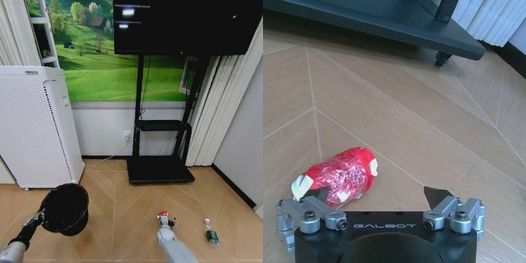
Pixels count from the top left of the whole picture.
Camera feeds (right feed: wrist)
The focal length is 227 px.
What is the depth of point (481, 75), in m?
0.703
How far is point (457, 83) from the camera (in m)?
0.598
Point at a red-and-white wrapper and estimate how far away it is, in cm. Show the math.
Location: (338, 176)
Edge pixels: (326, 160), (346, 203)
Size in the image = sqrt((346 - 326)^2 + (203 - 160)^2) = 47 px
Physical size: about 4.9 cm
Distance from the camera = focal length * physical size / size in the image = 227 * 4.9 / 47 = 23.7 cm
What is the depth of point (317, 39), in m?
0.496
